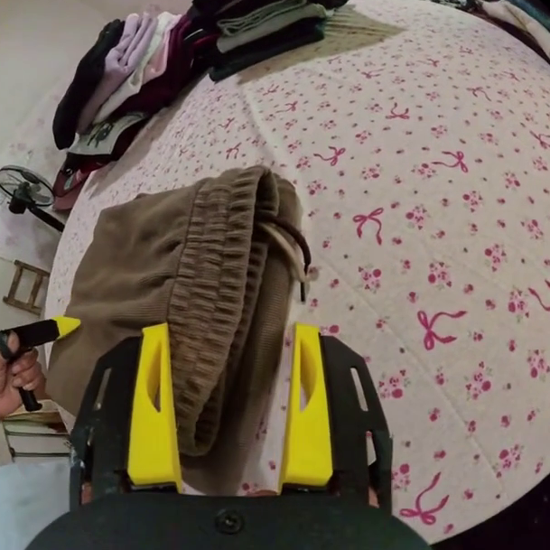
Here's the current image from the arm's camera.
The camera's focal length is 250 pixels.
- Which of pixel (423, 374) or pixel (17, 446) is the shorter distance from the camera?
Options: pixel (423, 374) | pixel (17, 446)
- pixel (423, 374)
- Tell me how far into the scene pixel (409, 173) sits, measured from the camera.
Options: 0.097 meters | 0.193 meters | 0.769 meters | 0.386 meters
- 0.193 meters
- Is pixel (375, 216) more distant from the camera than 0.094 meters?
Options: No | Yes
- Yes
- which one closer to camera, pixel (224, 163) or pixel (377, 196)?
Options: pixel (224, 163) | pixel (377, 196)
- pixel (377, 196)
